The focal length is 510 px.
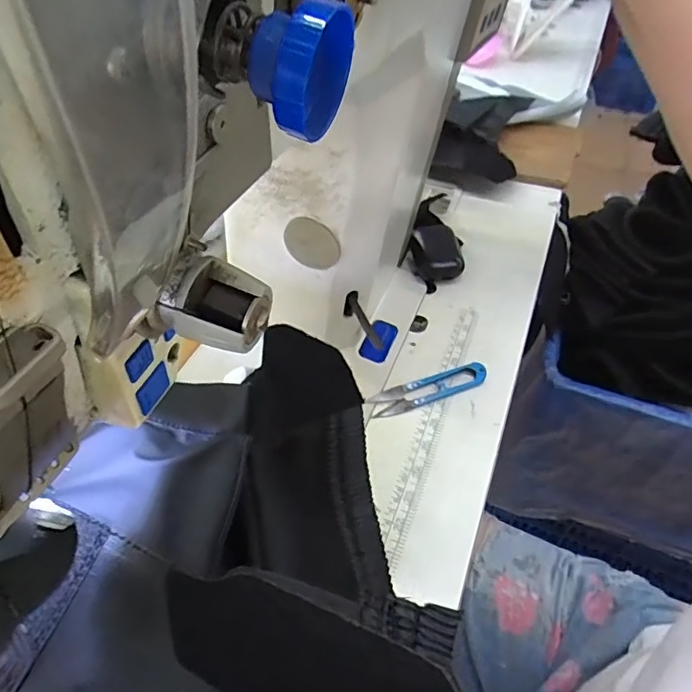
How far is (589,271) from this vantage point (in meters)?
0.723

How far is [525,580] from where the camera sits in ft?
1.766

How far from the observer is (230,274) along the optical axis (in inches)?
4.96

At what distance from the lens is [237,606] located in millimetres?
212

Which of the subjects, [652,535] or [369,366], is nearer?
[369,366]

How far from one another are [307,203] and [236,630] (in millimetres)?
276

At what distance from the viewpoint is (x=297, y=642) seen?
0.209 metres

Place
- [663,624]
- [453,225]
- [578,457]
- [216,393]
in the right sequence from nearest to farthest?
[216,393], [663,624], [453,225], [578,457]

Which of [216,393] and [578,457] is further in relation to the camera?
[578,457]

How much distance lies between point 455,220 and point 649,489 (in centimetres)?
53.5

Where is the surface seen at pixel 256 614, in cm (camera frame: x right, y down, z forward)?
(-3.7, 11.1, 21.2)

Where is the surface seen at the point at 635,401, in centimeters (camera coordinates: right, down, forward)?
(39.9, 7.6, 70.4)

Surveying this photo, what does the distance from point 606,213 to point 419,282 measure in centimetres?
30.5

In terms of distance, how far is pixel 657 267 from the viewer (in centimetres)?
68.4

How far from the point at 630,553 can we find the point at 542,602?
0.611m

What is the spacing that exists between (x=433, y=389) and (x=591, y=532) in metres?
0.739

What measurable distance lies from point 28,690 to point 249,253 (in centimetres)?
31.9

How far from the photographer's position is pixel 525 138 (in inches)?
32.94

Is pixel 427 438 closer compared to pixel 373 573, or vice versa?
pixel 373 573

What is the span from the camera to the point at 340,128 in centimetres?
31.3

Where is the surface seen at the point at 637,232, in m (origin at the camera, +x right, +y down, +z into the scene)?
(0.388, -0.151, 0.681)

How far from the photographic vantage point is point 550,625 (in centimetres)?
51.3

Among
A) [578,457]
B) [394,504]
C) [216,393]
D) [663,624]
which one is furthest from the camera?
[578,457]
